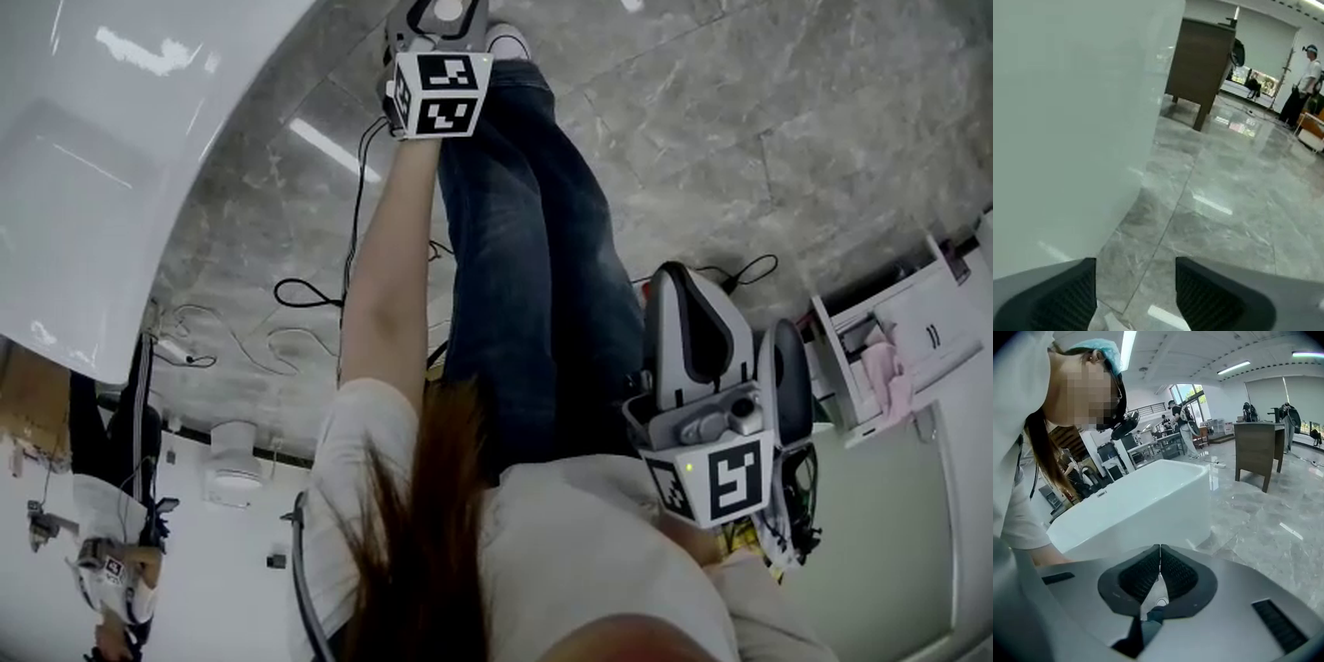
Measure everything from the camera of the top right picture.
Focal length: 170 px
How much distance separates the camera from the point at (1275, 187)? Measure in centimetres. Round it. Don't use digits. Ninety-five centimetres
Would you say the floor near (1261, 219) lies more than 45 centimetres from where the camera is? Yes
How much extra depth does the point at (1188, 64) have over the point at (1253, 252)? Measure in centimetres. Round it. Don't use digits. Sixty-two centimetres
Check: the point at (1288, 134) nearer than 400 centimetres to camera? Yes
